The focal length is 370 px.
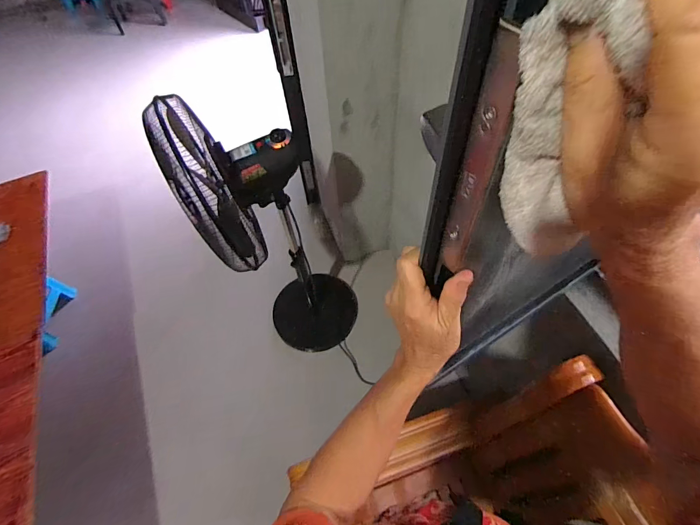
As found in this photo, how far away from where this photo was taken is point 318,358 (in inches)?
75.00

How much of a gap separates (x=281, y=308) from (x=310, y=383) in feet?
1.336

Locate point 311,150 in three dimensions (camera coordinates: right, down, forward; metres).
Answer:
(-0.192, -0.561, 1.864)

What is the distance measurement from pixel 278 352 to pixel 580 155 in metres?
1.943

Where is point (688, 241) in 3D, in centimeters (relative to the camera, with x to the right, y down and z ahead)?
(15.7, -1.0, 17.4)

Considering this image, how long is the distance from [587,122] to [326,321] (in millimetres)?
1792

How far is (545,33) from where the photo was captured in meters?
0.140

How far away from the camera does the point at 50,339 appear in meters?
1.697

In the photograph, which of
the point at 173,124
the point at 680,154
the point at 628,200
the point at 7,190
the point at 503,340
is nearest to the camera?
the point at 680,154

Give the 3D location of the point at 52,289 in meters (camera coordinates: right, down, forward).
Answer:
(-1.514, 0.138, 1.895)

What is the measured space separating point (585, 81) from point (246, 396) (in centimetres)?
207.9

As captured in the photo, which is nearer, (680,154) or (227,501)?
(680,154)

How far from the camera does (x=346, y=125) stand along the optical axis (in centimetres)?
131.9

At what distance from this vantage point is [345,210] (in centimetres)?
160.5

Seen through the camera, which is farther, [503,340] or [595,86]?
[503,340]

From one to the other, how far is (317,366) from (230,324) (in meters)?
0.550

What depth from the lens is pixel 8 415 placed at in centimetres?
123.3

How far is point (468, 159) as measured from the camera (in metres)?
0.218

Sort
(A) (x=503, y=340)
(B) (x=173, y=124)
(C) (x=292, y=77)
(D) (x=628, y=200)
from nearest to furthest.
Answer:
1. (D) (x=628, y=200)
2. (B) (x=173, y=124)
3. (A) (x=503, y=340)
4. (C) (x=292, y=77)

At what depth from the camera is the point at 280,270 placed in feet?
6.843

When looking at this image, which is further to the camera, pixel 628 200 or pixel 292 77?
pixel 292 77

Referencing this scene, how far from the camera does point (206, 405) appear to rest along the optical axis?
1937mm

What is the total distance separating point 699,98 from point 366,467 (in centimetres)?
36.7
